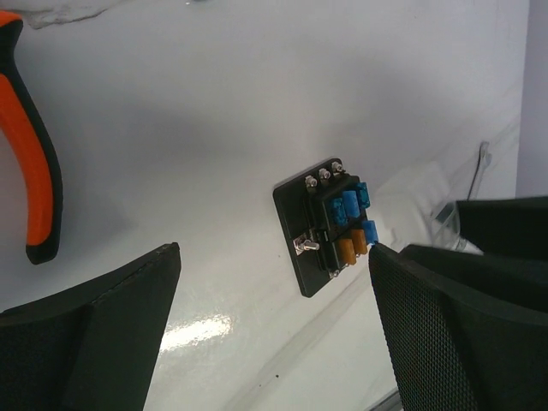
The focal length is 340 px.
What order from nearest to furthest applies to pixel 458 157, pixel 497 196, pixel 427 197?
1. pixel 427 197
2. pixel 458 157
3. pixel 497 196

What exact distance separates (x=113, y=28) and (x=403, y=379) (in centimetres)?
18.6

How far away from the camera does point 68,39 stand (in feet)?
0.46

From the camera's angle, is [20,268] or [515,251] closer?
[20,268]

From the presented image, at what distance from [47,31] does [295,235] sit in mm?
167

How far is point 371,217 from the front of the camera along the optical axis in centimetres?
29.5

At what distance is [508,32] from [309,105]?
19.08 inches

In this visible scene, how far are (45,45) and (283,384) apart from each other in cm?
23.9

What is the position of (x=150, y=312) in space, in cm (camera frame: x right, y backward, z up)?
(-4.4, -11.8, -3.7)

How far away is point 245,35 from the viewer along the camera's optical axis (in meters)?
0.20

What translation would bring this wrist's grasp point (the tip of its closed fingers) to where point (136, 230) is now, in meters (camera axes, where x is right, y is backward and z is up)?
(-0.062, -0.014, 0.006)

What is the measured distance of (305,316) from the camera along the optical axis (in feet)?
0.81

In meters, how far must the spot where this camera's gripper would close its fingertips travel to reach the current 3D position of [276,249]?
0.07

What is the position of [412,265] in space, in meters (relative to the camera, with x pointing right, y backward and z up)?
(0.046, -0.113, -0.020)

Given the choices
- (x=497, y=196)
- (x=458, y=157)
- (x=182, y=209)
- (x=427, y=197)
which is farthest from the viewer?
(x=497, y=196)

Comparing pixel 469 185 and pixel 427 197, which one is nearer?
pixel 427 197

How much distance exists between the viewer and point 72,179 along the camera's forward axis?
144 millimetres

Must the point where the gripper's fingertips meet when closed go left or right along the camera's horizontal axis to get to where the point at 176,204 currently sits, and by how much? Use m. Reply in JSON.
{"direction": "left", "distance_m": 0.045}

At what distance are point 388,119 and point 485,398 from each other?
267mm

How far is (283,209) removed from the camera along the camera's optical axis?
8.61 inches

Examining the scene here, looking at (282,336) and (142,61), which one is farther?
(282,336)

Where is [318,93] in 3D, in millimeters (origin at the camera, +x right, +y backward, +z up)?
(32, -240, 81)

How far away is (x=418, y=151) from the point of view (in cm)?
34.4

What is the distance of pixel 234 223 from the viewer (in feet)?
0.66

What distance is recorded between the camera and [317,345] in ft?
0.85

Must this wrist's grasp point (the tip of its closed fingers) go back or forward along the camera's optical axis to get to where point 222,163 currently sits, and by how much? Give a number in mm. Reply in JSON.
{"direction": "forward", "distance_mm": 42}

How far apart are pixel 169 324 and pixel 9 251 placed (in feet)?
0.27
